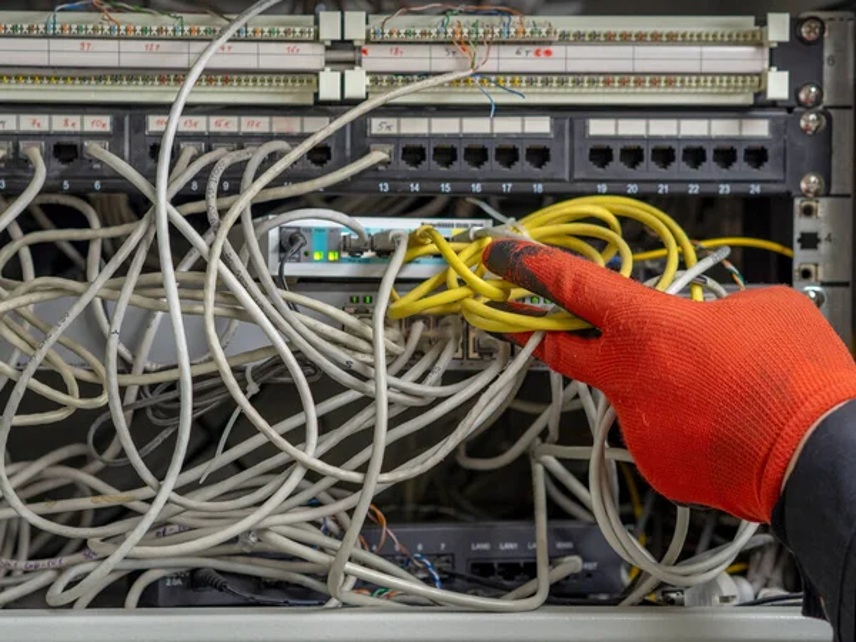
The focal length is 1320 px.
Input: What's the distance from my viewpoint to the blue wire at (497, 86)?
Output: 67.9 cm
